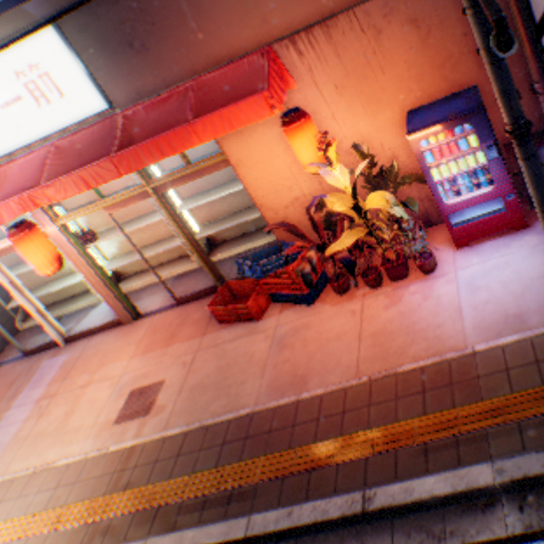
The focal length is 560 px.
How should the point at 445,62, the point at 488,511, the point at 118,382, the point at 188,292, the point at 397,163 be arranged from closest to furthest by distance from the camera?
1. the point at 488,511
2. the point at 445,62
3. the point at 397,163
4. the point at 118,382
5. the point at 188,292

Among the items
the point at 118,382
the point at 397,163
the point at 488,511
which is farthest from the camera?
the point at 118,382

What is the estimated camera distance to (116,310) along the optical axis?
464 inches

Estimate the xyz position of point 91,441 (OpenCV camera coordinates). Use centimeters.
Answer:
(-257, 243, 954)

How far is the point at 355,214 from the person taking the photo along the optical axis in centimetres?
818

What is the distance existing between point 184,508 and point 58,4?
6822mm

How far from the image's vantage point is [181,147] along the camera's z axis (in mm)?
7945

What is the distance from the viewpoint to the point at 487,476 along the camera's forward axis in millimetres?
5509

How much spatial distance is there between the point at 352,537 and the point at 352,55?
591 cm

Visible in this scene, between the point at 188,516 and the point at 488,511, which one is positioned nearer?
the point at 488,511

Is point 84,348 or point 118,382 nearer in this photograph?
point 118,382

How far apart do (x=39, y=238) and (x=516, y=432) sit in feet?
25.9

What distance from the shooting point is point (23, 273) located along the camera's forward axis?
14155 millimetres

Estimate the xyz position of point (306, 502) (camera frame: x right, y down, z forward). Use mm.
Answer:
(443, 2412, 6499)

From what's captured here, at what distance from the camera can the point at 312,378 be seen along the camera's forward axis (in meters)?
7.90

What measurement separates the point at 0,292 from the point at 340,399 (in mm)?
9841

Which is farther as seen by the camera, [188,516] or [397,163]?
[397,163]

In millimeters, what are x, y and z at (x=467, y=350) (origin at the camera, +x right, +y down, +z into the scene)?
(2405, 942, 6739)

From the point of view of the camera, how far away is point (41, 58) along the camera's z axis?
8.83 metres

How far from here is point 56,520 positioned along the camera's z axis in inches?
337

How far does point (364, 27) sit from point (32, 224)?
6.28 m

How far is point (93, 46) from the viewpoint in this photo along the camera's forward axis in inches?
338

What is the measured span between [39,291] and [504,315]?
35.3 feet
